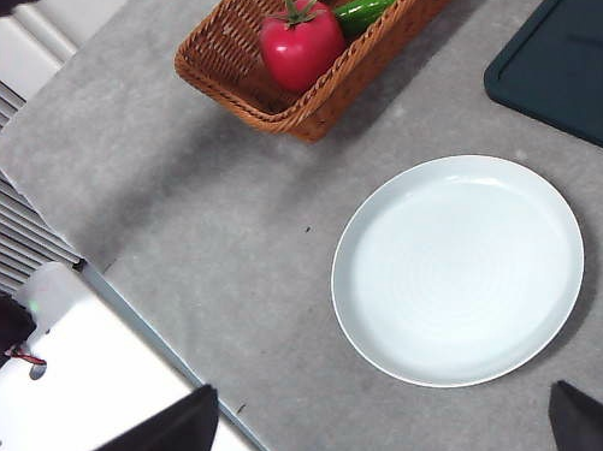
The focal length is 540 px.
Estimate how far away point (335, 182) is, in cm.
48.4
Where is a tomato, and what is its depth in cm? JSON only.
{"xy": [300, 37], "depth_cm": 45.6}
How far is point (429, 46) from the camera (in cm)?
51.4
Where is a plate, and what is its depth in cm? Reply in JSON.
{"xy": [459, 265], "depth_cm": 40.7}
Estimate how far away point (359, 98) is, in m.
0.517
